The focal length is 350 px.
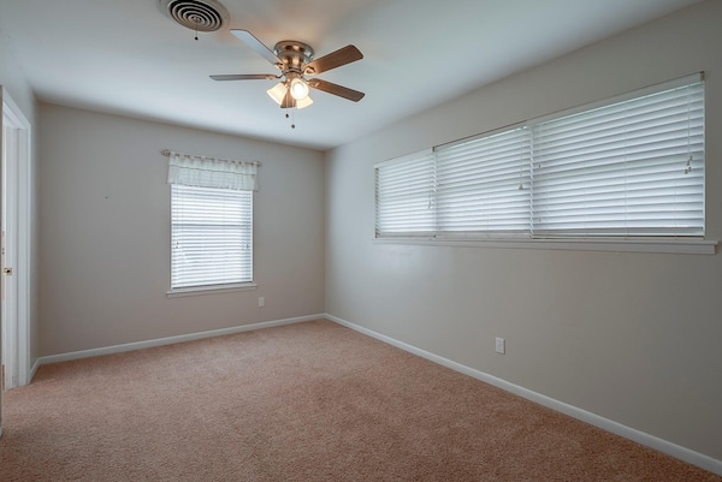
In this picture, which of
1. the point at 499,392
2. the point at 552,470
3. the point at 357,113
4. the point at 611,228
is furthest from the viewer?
the point at 357,113

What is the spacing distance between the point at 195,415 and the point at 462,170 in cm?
296

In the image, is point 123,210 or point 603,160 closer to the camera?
point 603,160

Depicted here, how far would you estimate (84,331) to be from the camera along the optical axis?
354 centimetres

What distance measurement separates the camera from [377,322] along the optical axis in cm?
429

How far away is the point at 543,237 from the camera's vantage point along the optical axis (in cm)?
270

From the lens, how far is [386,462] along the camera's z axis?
6.50 feet

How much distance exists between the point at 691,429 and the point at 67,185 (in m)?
5.24

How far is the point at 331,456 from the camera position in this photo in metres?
2.03

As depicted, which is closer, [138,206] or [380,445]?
[380,445]

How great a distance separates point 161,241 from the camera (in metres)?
3.95

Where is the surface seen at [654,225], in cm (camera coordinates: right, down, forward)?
(176, -10, 216)

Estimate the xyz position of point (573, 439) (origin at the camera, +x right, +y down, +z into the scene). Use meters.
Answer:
(1.32, 1.23, 2.23)

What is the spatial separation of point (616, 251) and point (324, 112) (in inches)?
108

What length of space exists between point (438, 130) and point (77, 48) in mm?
2938

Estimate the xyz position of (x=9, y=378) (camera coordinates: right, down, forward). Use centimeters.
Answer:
(-287, 112, 280)

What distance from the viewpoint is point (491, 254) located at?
3016 millimetres

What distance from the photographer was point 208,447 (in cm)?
208

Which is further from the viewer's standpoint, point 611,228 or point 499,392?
point 499,392

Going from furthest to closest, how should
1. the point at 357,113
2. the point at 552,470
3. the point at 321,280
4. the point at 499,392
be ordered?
the point at 321,280 > the point at 357,113 > the point at 499,392 > the point at 552,470

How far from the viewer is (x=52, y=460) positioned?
6.34 feet

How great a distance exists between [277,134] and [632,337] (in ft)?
13.0

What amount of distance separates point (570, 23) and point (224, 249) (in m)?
4.03
